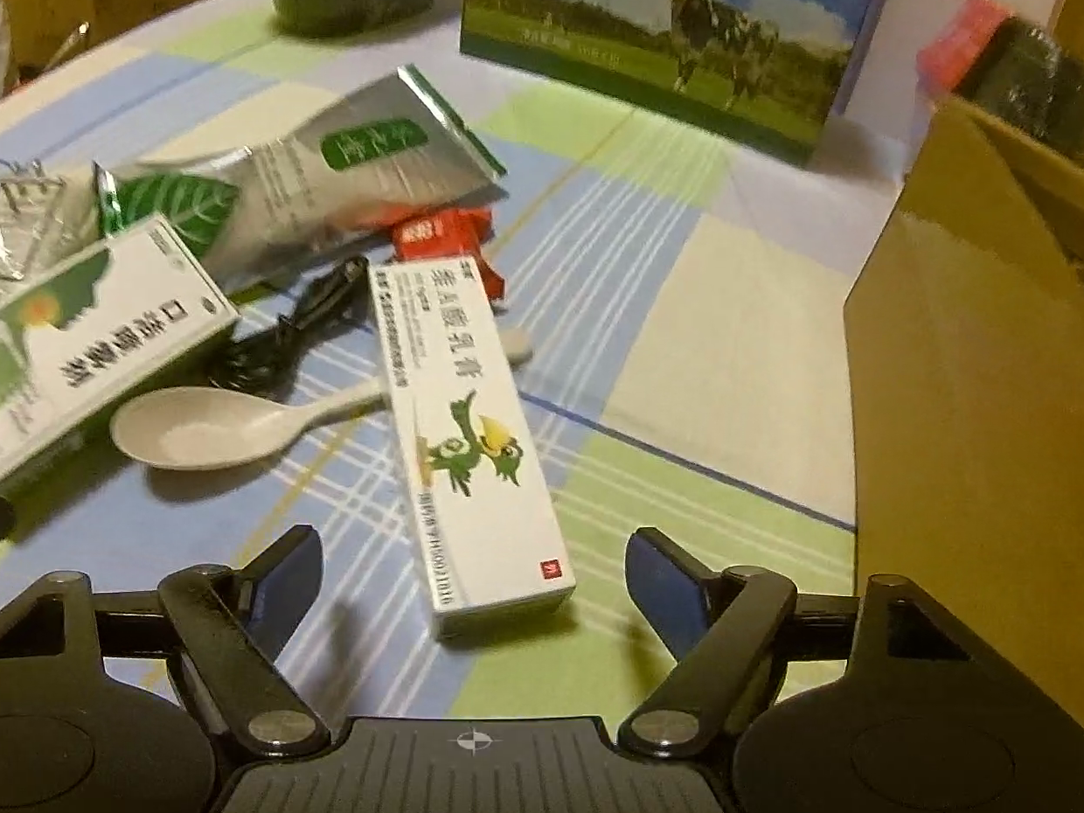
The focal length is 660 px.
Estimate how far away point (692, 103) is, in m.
0.407
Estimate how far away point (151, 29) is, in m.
0.477
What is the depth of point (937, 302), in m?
0.189
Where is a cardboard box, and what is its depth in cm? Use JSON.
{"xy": [10, 390], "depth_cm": 17.2}
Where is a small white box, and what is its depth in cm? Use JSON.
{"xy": [491, 544], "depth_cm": 16.9}
